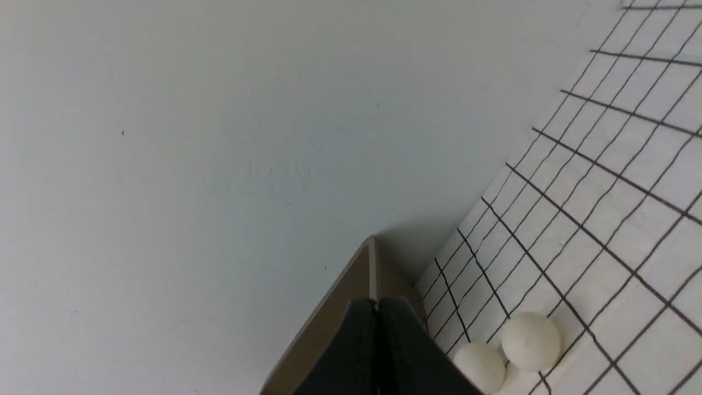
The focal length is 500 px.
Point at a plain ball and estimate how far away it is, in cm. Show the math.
Position in the image: (530, 331)
Edge pixels: (531, 312), (531, 371)
Apparent size = 371 − 312 = 59 px
True size ≈ 4.2 cm
Distance = focal length × true size / apparent size = 500 × 4.2 / 59 = 35.6 cm
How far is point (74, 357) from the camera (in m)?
0.71
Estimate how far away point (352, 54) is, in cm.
54.0
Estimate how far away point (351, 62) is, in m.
0.54
